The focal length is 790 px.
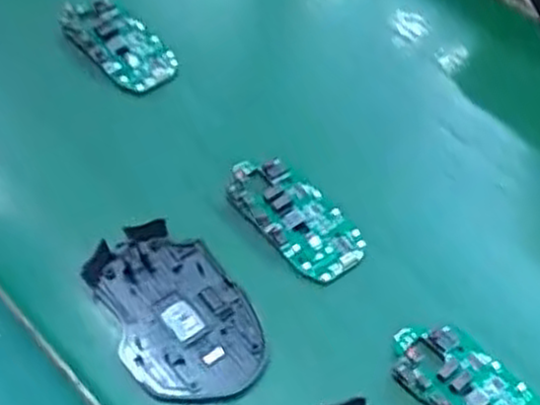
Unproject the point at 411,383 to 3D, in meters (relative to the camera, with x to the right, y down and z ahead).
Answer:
(0.074, 0.094, 0.399)

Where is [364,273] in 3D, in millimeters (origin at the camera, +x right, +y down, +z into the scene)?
(55, 41, 452)

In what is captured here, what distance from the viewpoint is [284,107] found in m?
0.801

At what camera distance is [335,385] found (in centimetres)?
40.0

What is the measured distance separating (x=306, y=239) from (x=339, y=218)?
2.7 cm

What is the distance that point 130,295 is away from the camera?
0.447 meters

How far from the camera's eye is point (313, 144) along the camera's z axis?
0.858 m

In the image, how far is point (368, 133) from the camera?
0.867m

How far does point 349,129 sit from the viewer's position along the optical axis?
0.870 meters

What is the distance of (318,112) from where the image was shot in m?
0.850

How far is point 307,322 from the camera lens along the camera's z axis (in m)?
0.431

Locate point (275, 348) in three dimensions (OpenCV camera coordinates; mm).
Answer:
(4, 80, 423)

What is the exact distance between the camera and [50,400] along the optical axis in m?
0.412
